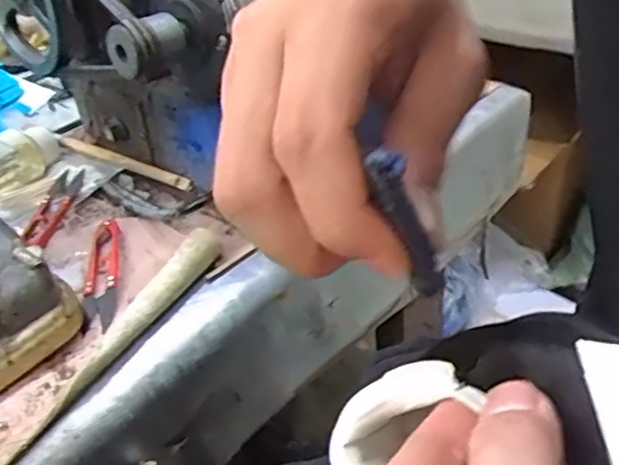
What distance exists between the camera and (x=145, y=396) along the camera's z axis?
35.1cm

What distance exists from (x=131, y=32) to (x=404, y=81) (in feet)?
0.793

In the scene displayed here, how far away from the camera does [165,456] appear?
1.223 feet

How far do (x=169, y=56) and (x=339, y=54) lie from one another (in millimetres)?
262

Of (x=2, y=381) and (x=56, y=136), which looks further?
(x=56, y=136)

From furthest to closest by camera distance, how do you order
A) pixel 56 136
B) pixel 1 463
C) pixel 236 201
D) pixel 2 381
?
1. pixel 56 136
2. pixel 2 381
3. pixel 1 463
4. pixel 236 201

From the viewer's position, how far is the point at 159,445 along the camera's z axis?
368mm

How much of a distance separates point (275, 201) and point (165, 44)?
25.6cm

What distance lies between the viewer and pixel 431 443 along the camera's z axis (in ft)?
0.563

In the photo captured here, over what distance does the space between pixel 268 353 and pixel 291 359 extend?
2.5cm

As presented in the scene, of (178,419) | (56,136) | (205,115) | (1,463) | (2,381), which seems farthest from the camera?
(56,136)

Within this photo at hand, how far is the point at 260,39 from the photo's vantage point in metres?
0.166

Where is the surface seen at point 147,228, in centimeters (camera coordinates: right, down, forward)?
(-11.8, -0.3, 45.7)

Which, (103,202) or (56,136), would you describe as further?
(56,136)

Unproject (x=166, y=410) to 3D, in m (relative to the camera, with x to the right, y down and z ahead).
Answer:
(-0.084, 0.104, 0.365)

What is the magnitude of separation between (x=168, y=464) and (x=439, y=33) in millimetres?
303

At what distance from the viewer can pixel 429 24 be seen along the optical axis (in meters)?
0.180

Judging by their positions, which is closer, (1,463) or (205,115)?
(1,463)

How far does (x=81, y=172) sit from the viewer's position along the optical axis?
515 mm

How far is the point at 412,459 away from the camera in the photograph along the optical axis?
0.168 metres

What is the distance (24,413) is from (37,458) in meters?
0.024

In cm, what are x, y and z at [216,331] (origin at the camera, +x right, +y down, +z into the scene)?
(-5.7, 6.1, 38.5)

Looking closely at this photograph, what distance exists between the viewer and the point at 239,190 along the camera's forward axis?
15.7 centimetres
